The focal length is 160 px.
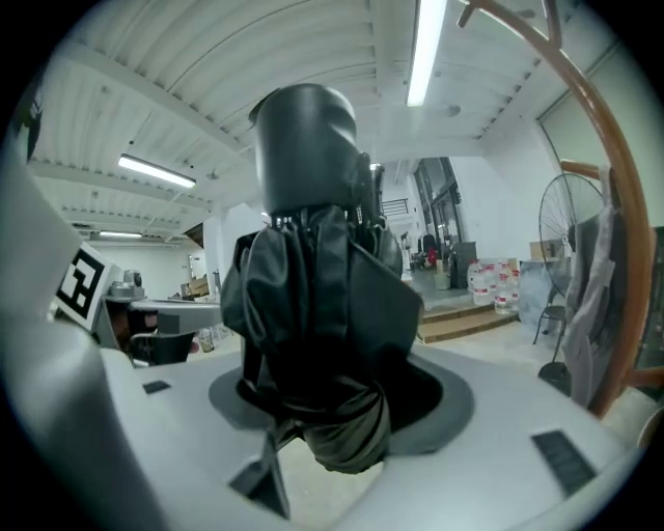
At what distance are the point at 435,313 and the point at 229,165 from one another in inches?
149.90

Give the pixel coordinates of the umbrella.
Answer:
(314, 279)

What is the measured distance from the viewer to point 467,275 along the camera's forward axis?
230.0 centimetres

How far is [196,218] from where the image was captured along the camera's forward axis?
110.05 inches

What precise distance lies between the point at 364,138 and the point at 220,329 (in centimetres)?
429.0

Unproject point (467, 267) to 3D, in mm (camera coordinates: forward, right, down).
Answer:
(2429, 2390, 46)

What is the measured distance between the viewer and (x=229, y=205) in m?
3.020

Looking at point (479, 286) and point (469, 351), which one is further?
point (479, 286)

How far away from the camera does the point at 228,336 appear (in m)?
2.632

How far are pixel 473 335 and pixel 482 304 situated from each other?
24.53 inches

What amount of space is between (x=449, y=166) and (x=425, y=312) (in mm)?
4352

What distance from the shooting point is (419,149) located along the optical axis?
2054 millimetres

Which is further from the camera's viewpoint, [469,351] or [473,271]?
[473,271]

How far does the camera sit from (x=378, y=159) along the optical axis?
231.0cm

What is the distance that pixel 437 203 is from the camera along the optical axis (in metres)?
4.951

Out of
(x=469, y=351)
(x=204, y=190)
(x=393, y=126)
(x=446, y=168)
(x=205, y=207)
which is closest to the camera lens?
(x=469, y=351)

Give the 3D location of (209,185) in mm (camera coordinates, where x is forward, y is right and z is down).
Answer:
(2164, -2338, -1436)

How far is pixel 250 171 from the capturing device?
86.78 inches
